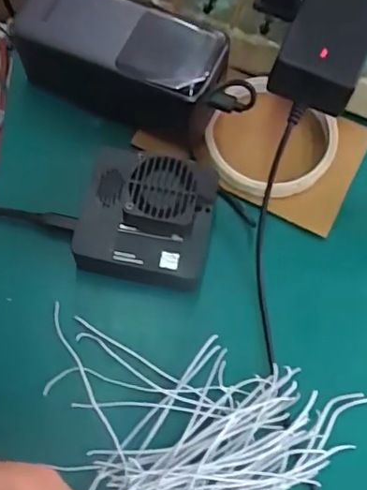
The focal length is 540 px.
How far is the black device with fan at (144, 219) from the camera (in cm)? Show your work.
Edge pixels: (81, 206), (211, 232)
True size ≈ 7.9 cm
Size in the image = sqrt((211 - 81)^2 + (232 - 206)^2) = 133 px
Distance = focal length * true size / size in the image = 540 * 7.9 / 133 = 32.1 cm
